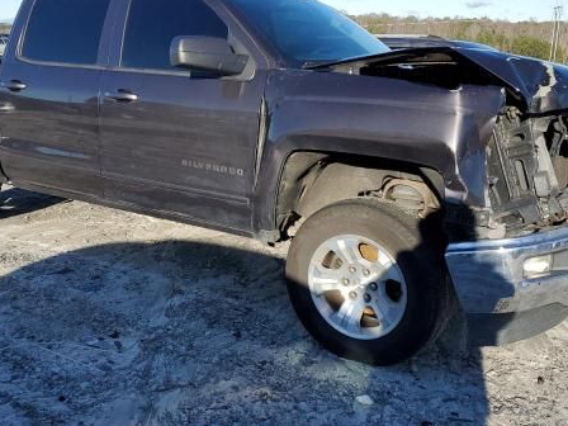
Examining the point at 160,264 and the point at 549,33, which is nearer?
the point at 160,264

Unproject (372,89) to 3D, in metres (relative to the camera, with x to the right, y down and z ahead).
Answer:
(0.44, -0.62, 3.18)

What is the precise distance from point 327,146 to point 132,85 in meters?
1.47

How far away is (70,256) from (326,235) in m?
2.43

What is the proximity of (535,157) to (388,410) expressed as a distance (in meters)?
1.50

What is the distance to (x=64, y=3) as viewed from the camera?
4.58 meters

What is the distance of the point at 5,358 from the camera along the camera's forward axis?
10.9ft

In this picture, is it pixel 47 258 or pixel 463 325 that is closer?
pixel 463 325

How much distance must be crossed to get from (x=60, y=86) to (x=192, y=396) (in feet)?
8.11

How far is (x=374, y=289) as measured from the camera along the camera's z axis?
3348 millimetres

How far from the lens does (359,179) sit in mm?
3615

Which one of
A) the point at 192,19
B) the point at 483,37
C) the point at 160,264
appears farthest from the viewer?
the point at 483,37

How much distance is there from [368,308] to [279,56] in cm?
149

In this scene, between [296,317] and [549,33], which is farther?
[549,33]

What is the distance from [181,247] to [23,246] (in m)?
1.30

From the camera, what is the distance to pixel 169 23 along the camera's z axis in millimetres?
4024

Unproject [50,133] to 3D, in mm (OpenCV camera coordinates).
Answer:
(-1684, -571, 4449)

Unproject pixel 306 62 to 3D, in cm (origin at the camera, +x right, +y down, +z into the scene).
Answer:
(13, -88, 367)

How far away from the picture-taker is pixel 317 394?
3.12 metres

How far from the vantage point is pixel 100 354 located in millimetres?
3403

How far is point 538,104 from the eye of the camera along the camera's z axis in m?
3.06

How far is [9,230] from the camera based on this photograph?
18.2ft

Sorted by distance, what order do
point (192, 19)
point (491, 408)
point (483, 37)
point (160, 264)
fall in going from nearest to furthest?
1. point (491, 408)
2. point (192, 19)
3. point (160, 264)
4. point (483, 37)
